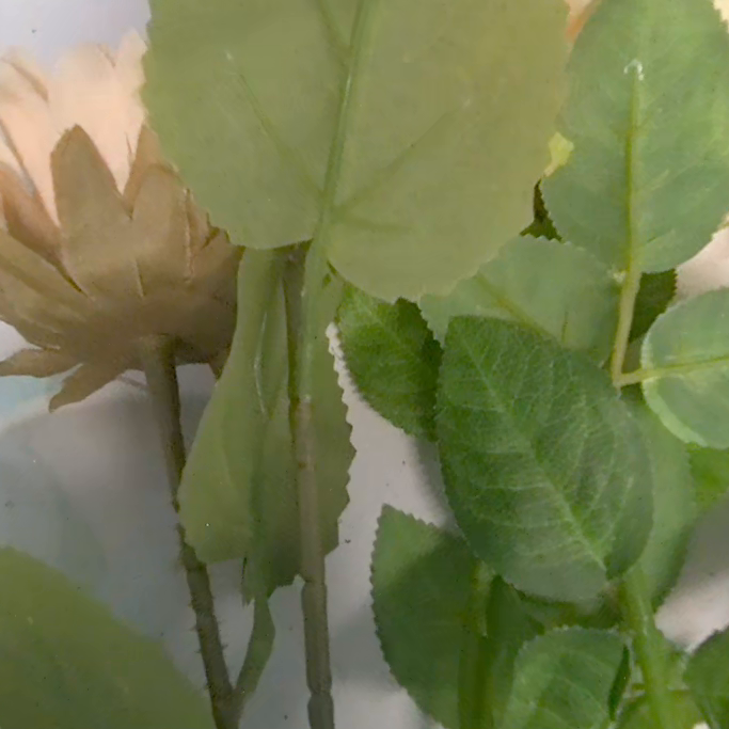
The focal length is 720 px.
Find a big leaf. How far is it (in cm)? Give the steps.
Pixel: (359, 46)
Endpoints: (152, 18), (565, 18)
Span in the image = 565 - 152 = 413 px
True span ~ 6.5 cm
Distance = focal length * true span / span in the image = 720 * 6.5 / 413 = 11.3 cm
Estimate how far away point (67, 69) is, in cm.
12.0
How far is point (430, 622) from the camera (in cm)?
15.5
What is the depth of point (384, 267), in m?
0.127
